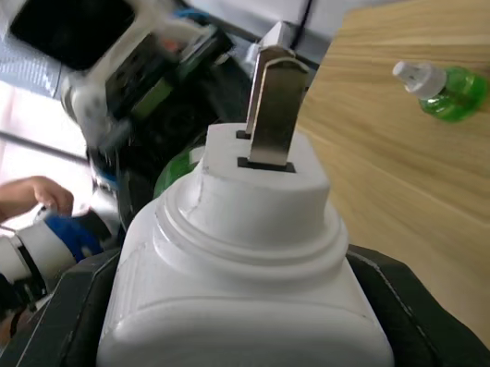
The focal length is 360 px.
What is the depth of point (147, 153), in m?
0.17
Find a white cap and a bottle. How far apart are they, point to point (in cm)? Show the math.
White cap: at (425, 80), depth ~ 31.0 cm
Bottle: at (451, 92), depth ~ 31.6 cm
Gap across the image ~ 2.8 cm
Depth gap = 31.6 - 31.0 = 0.6 cm
Distance = sqrt(gap across the image**2 + depth gap**2) = sqrt(2.8**2 + 0.6**2) = 2.9 cm
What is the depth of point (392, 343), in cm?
6.7
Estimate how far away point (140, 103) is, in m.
0.16
